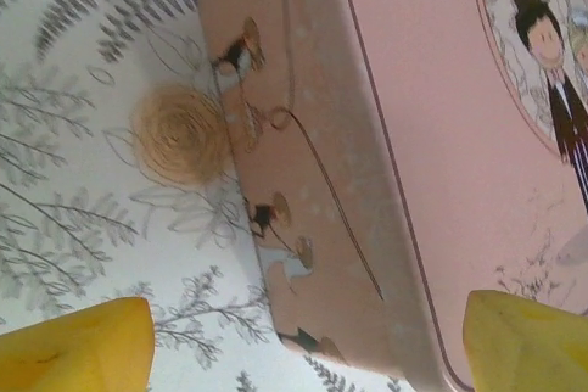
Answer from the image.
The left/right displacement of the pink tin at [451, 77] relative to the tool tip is 4.4 centimeters right.
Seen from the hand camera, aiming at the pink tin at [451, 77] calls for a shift up.
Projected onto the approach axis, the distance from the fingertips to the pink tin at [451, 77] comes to 6.9 centimeters.
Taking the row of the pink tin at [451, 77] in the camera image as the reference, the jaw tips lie below it.
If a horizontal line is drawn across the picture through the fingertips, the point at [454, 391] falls below it.
